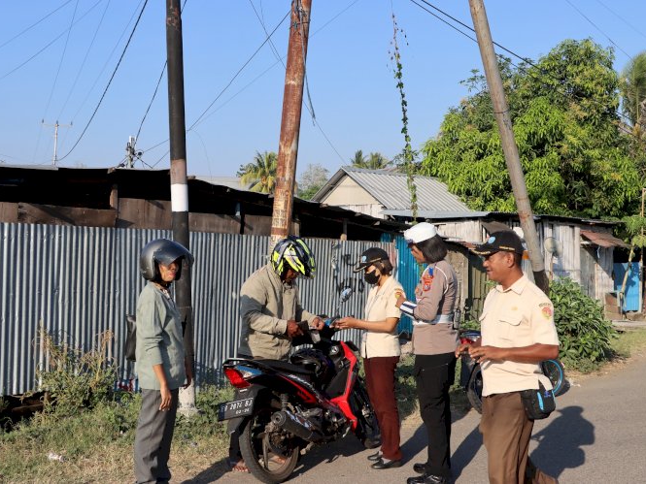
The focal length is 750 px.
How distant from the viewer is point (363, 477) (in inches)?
240

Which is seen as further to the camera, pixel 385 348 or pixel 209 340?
pixel 209 340

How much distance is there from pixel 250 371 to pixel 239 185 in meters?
40.6

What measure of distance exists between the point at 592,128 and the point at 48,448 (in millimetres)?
23607

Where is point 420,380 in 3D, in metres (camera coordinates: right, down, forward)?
(0.77, 1.10, 5.92)

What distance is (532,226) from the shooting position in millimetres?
11541

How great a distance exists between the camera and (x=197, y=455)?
647 centimetres

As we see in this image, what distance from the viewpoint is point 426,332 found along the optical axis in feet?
19.4

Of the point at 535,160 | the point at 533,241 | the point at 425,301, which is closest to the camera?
the point at 425,301

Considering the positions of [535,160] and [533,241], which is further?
[535,160]

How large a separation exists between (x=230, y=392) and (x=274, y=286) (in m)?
2.51

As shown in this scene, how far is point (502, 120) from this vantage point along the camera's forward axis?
11201 mm

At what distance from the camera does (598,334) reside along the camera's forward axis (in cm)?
1237

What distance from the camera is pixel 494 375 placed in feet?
14.8

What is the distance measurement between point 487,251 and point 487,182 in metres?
20.1

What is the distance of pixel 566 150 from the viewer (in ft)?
77.5

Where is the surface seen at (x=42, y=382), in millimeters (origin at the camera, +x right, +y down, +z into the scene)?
(-2815, 1413, 7418)

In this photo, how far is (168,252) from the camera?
16.5 feet

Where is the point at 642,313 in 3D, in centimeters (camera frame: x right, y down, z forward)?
(1075, 242, 2533)

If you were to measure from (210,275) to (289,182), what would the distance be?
75.7 inches

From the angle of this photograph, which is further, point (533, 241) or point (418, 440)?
point (533, 241)

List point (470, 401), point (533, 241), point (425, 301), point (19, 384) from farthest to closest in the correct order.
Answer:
point (533, 241) > point (470, 401) > point (19, 384) > point (425, 301)

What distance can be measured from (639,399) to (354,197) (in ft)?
53.6
